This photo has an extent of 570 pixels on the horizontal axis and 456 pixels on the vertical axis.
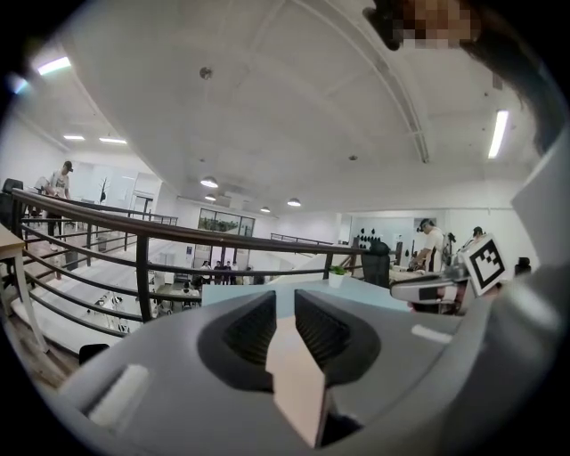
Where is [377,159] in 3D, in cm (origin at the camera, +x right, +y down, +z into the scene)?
(256.2, -186.6, 314.9)

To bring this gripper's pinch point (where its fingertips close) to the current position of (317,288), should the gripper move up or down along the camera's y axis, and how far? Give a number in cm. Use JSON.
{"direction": "down", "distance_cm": 34.7}

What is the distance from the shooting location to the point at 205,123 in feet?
7.958

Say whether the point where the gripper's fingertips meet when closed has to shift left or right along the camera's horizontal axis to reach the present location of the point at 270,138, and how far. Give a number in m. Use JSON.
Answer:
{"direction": "left", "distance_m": 0.428}

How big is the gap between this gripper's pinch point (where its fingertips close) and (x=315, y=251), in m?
1.035

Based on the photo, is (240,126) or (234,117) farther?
(240,126)

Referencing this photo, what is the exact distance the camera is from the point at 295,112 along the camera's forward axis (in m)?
2.254

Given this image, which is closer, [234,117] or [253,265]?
[234,117]

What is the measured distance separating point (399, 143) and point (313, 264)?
367.0 centimetres

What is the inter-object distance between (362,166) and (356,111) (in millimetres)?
1932

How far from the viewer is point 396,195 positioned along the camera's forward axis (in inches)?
118.13

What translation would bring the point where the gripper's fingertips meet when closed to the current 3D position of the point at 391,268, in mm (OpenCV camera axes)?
(1654, 632, 1645)

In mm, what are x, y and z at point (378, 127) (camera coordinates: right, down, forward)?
(1951, -2094, 2148)

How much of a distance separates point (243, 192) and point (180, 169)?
112.23 inches

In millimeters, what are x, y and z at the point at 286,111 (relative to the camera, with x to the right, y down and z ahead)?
(-9, -2329, 2249)

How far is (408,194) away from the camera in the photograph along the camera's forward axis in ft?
9.038

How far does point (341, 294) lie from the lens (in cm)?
73.1

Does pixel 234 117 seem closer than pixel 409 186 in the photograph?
Yes

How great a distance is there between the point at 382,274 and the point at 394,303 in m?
0.847

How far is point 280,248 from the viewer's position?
0.911 metres

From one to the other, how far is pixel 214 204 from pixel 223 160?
104.88 inches

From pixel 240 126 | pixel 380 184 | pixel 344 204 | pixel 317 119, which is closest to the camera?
pixel 317 119

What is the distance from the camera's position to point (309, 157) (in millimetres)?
3629

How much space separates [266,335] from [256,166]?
483.3cm

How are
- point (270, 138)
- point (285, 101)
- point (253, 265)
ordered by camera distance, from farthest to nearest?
point (253, 265), point (270, 138), point (285, 101)

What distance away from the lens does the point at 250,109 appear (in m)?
2.224

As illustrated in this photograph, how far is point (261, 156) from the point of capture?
12.423ft
